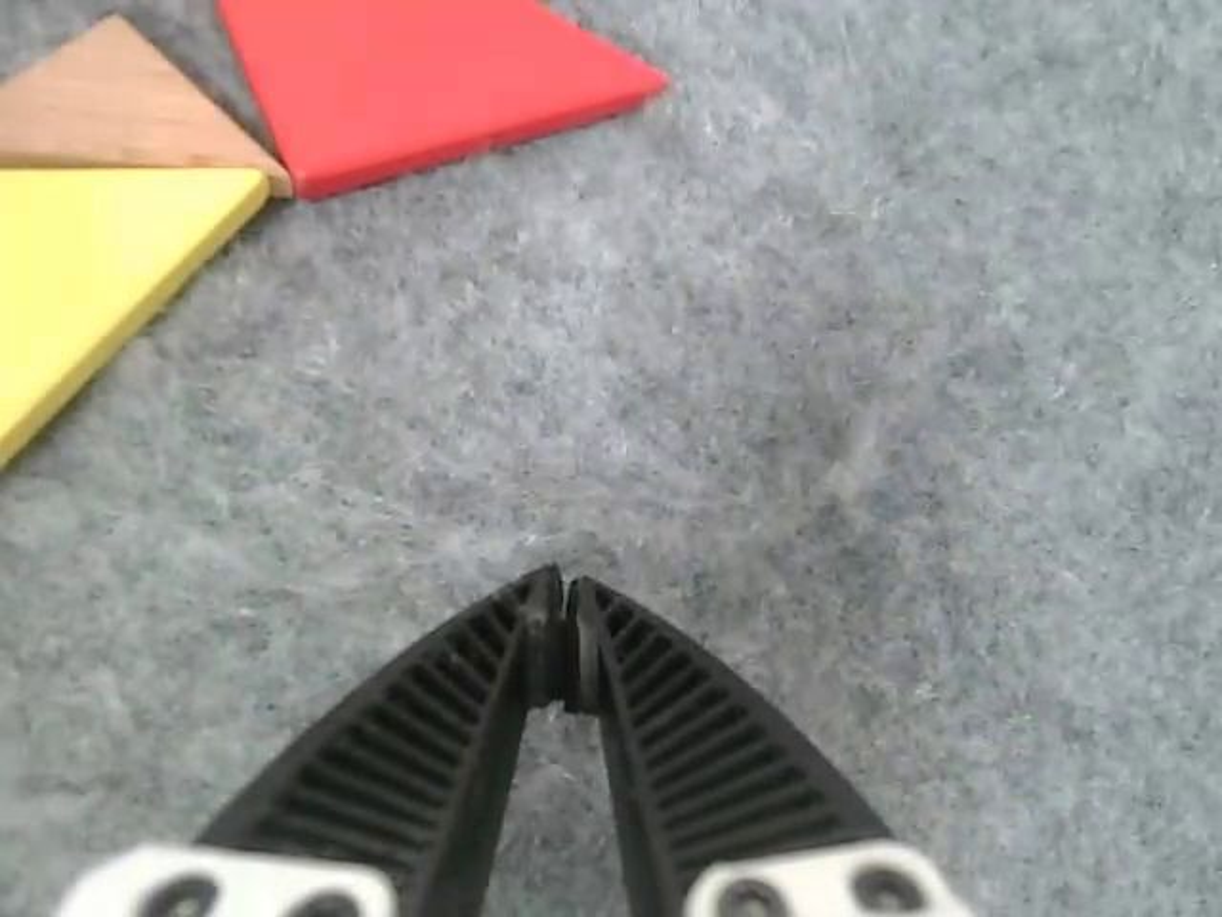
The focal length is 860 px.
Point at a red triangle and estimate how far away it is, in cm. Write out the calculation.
Position in the image: (375, 90)
Opposite edges: (258, 99), (642, 99)
Size in the image = 642 - 258 = 384 px
True size ≈ 6.5 cm
Distance = focal length * true size / size in the image = 860 * 6.5 / 384 = 14.6 cm
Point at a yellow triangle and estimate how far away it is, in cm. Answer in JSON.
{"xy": [100, 243], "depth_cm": 12.3}
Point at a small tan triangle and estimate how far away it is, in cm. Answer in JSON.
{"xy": [100, 104], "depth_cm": 12.5}
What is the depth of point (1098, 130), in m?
0.194
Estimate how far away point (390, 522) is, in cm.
13.9
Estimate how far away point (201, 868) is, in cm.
7.1
